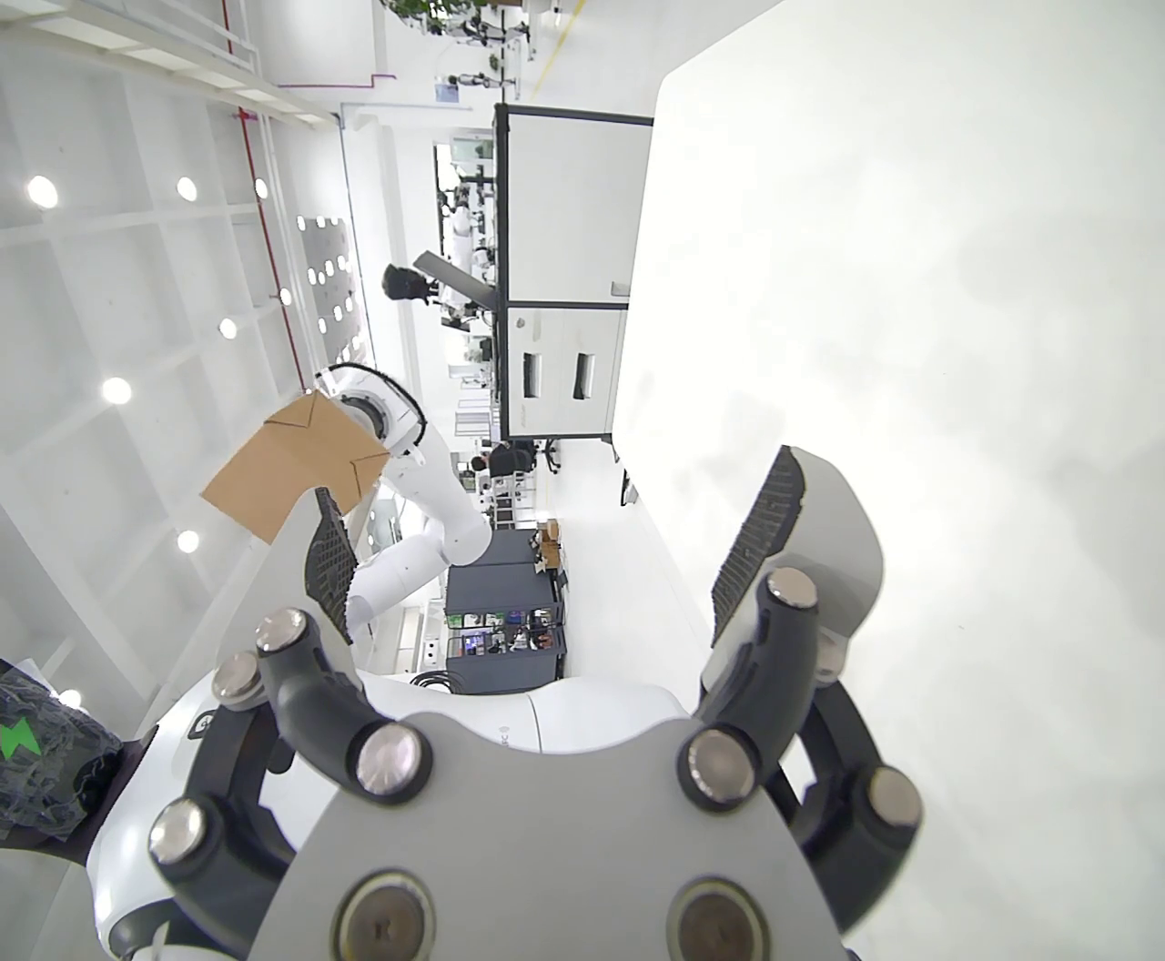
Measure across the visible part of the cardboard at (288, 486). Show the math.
Physical span: about 10.5 cm
Opposite edges: (249, 530), (350, 418)
Apparent span = sqrt((350 - 249)^2 + (530 - 418)^2) = 151 px
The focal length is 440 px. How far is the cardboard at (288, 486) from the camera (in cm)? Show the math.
Distance = focal length * physical span / apparent span = 440 * 10.5 / 151 = 30.6 cm
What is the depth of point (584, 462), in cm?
450.5
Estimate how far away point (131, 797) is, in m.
0.391
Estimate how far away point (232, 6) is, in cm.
490.3
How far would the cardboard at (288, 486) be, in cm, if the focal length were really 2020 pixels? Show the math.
Distance = focal length * physical span / apparent span = 2020 * 10.5 / 151 = 140.5 cm
